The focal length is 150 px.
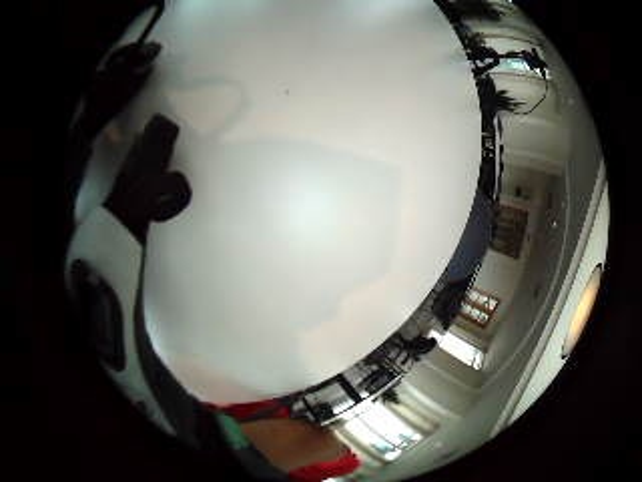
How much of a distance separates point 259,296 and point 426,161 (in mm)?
177

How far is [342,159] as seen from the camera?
0.272ft

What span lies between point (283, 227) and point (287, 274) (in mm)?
28

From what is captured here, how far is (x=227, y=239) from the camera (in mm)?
70

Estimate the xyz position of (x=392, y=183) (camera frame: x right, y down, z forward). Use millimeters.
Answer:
(50, -36, 105)

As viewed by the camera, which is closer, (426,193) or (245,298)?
(245,298)

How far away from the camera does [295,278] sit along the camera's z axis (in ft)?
0.291

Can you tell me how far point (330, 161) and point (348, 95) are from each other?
2.01 inches

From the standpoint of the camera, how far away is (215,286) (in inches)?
2.83

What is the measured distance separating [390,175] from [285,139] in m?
0.076

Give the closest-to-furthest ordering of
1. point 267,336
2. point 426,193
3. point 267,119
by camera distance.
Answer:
1. point 267,119
2. point 267,336
3. point 426,193

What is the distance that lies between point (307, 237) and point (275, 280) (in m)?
0.031

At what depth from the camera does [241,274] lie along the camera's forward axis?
0.249 feet

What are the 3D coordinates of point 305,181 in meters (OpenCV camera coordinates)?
(-0.011, -0.027, 0.078)

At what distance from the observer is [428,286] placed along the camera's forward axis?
0.690ft

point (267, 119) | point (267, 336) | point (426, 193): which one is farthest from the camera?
point (426, 193)

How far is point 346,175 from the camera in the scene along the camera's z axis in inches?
3.41

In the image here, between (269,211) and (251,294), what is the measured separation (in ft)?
0.162

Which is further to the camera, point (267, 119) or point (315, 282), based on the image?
point (315, 282)

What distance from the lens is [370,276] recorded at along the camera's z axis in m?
0.119

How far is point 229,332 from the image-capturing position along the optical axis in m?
0.078

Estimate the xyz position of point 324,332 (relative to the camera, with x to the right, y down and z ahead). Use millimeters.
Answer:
(-2, 84, 112)
